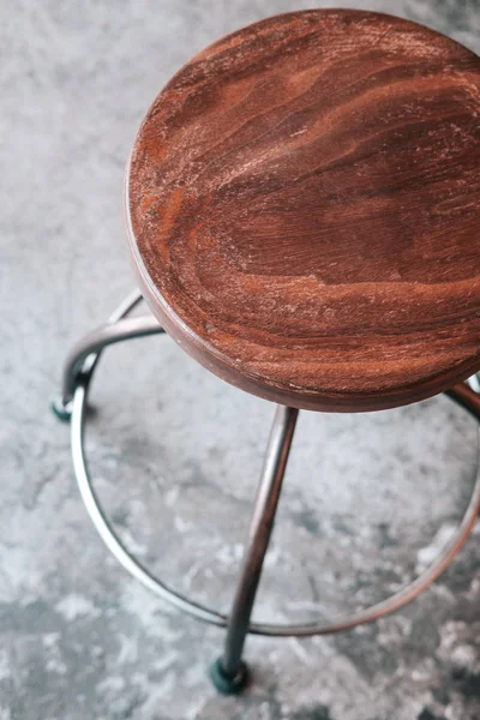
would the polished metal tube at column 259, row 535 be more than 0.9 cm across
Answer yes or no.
Yes

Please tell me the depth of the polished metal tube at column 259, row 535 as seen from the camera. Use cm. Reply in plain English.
The polished metal tube at column 259, row 535 appears at a camera distance of 125.5 cm.

